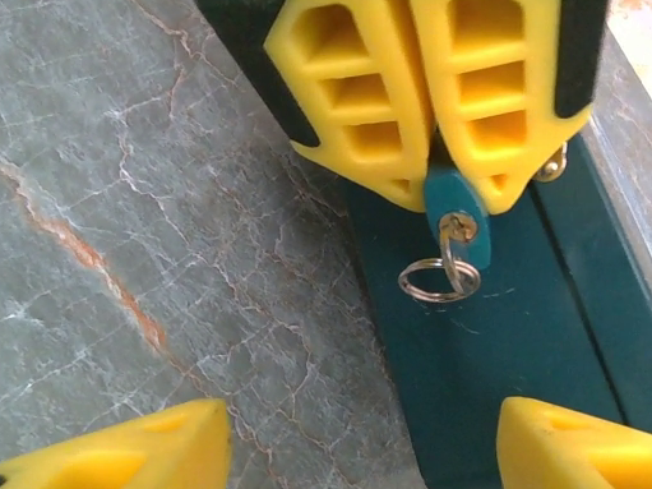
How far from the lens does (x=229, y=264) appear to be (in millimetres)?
188

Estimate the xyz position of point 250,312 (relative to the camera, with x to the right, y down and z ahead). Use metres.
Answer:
(-0.027, 0.025, 0.185)

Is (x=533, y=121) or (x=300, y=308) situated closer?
(x=533, y=121)

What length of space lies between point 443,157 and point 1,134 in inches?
5.83

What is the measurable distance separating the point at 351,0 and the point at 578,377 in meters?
0.09

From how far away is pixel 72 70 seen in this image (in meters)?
0.19

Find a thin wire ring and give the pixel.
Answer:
[442, 278]

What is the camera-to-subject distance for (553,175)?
11.7 cm

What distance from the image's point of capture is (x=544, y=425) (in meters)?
0.08

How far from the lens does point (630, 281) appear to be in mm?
107

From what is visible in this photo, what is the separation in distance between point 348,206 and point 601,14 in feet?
0.40

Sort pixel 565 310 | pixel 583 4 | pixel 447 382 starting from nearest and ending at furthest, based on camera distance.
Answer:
pixel 583 4
pixel 565 310
pixel 447 382

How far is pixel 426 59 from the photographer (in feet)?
0.24

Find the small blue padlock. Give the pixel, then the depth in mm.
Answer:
[457, 206], 101 mm

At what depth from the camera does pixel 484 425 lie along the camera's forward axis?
0.410 ft

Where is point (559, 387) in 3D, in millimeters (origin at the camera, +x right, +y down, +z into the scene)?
(54, 33, 112)

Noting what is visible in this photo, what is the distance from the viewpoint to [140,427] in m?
0.08

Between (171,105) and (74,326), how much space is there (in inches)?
3.68

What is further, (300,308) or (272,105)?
(300,308)
